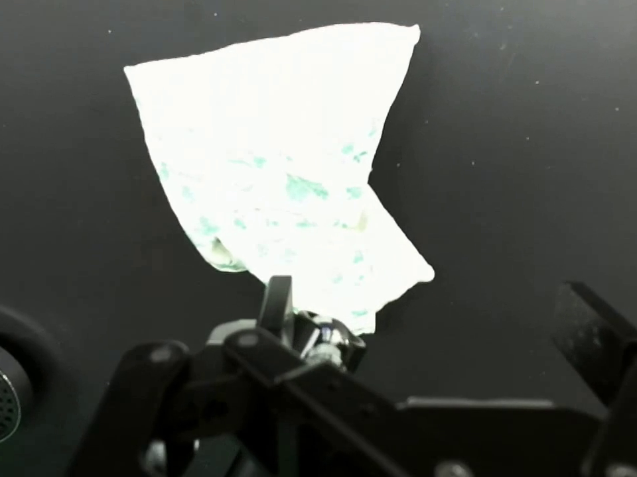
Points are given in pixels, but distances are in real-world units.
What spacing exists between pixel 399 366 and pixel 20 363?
0.973 ft

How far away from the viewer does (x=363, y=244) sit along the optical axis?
0.299m

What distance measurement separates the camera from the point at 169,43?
0.293 metres

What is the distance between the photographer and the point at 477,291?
12.96 inches

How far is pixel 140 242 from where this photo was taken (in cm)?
34.2

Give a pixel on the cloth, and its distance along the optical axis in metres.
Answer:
(279, 133), 0.261 metres

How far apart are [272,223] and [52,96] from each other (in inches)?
6.40

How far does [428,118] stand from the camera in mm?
292

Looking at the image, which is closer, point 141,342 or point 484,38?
point 484,38

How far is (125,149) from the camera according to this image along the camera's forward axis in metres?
0.319

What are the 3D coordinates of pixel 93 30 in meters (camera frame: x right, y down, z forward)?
(-0.134, -0.124, 0.295)

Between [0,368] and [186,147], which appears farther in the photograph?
[0,368]

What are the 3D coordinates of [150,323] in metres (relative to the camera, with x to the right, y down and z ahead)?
(-0.125, 0.063, 0.366)

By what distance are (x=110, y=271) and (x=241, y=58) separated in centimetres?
18.6

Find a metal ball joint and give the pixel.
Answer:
(327, 335)

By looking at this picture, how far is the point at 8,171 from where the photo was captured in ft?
1.094

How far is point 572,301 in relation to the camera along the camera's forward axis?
14.7 cm

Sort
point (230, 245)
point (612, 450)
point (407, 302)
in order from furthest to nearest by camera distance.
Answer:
point (407, 302) → point (230, 245) → point (612, 450)

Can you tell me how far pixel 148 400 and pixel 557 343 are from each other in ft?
0.417
